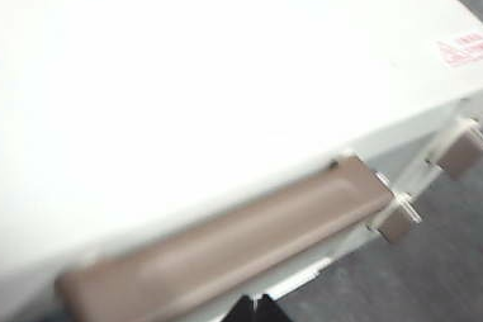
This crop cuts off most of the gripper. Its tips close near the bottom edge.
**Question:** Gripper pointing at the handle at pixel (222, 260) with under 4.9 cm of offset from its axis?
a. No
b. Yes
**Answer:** b

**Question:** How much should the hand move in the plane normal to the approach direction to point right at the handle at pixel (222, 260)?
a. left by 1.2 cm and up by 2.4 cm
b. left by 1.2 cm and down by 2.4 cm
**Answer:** b

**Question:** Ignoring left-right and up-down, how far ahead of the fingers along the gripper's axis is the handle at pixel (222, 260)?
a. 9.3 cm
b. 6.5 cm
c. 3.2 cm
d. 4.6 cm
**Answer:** b

